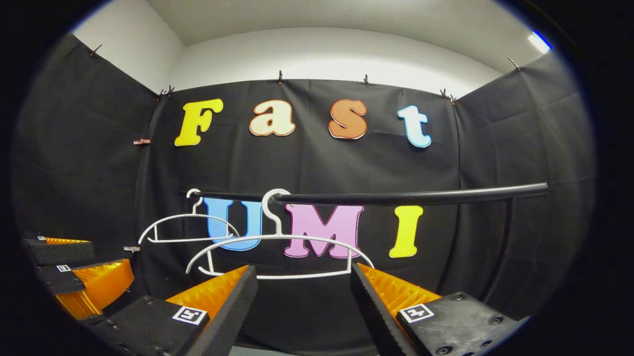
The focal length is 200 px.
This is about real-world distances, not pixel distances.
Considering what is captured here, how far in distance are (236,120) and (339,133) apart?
0.531 meters

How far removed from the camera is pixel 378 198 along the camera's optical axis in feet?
0.806

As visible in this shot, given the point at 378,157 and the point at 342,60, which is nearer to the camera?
the point at 378,157

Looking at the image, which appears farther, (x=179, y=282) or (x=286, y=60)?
(x=286, y=60)

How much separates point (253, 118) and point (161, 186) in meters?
0.652

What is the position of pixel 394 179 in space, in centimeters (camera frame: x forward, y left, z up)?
(90.5, -37.9, -1.0)

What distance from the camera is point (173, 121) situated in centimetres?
86.3

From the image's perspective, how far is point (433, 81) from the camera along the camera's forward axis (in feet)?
3.955

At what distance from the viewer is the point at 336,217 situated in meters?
0.839

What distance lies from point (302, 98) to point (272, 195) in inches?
32.43

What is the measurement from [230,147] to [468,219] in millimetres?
1352

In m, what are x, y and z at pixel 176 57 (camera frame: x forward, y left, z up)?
(1.069, 1.191, 1.207)

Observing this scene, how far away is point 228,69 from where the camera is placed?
3.609 ft

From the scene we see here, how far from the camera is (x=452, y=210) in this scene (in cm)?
89.8

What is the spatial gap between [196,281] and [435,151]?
150.8 centimetres

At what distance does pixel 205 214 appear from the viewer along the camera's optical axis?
816 mm

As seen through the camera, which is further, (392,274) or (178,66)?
(178,66)

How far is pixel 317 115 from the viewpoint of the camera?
0.950 m

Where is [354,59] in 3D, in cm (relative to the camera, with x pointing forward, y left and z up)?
(120.9, -30.1, 100.2)

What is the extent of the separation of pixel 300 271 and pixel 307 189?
1.410ft

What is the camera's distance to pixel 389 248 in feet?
2.744
